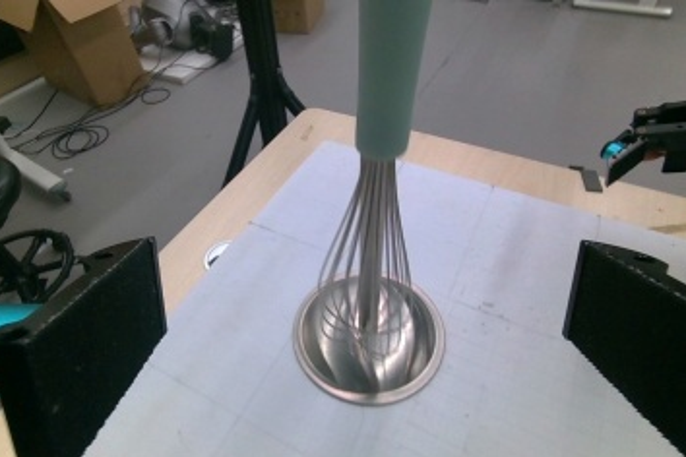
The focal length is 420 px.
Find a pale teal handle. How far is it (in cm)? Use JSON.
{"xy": [380, 41], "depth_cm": 20.4}
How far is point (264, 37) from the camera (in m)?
1.27
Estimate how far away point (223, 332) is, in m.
0.43
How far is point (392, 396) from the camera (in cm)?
37.2
